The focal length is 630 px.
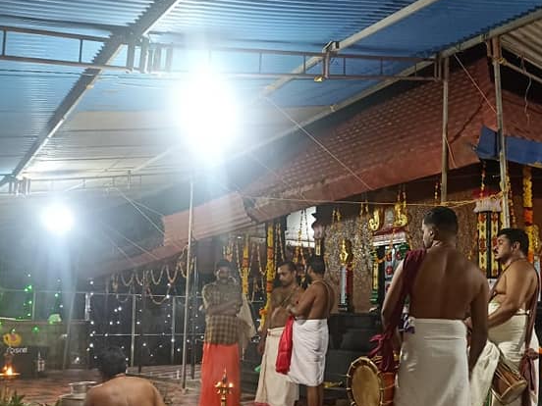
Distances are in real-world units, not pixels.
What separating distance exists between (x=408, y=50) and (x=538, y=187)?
9.93 ft

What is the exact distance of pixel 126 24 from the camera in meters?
6.24

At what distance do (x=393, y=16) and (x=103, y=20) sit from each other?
2.74 meters

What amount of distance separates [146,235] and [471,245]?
34.5 ft

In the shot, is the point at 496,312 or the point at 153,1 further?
the point at 153,1

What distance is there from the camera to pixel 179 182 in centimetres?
1393

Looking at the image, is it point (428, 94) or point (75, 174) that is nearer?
point (428, 94)

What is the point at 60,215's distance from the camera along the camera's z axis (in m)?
15.7

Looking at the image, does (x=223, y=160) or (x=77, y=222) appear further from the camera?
(x=77, y=222)

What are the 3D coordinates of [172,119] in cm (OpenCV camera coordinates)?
(-130, -111, 879)

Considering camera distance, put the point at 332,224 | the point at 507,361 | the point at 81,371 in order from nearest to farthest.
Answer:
the point at 507,361, the point at 332,224, the point at 81,371

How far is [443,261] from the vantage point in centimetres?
397

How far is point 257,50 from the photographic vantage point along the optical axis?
20.4ft

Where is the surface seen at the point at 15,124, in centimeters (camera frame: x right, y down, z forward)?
(-333, -101, 887)

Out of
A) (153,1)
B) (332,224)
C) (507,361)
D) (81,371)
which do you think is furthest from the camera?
(81,371)

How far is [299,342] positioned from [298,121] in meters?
4.06

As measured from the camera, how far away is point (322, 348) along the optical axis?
723 centimetres

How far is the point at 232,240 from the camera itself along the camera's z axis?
46.7ft

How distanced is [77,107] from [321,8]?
140 inches

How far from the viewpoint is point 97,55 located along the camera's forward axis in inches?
271

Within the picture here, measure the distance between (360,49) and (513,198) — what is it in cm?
309

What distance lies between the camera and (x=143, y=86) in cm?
740

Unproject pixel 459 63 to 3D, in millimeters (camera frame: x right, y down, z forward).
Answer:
(2473, -1836, 8208)
